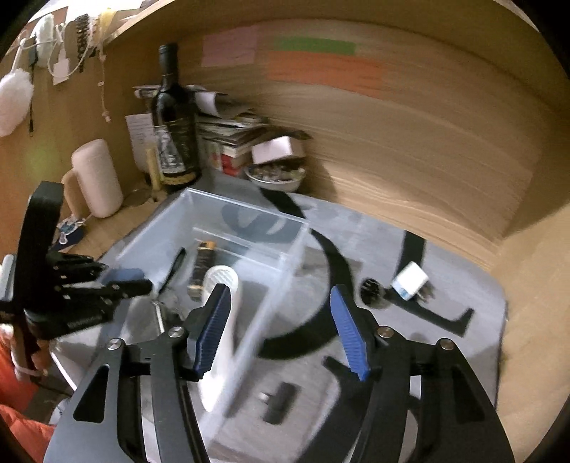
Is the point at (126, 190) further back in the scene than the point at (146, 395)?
Yes
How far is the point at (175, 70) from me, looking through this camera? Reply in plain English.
The distance between the lens and the point at (175, 70) is 9.3in.
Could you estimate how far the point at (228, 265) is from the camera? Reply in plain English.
The z-distance from the camera to the point at (228, 265) is 10.8in.
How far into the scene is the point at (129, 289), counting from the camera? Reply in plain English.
The point at (129, 289) is at a depth of 6.9in.
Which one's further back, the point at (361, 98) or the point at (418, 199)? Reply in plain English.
Given the point at (361, 98) and the point at (418, 199), the farther one from the lens is the point at (418, 199).
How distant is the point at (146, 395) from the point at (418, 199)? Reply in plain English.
The distance of the point at (418, 199) from the point at (146, 395) is about 19.2in.
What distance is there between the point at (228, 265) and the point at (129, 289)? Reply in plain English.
A straight line from the point at (228, 265) to the point at (129, 289) would be 5.1in long.
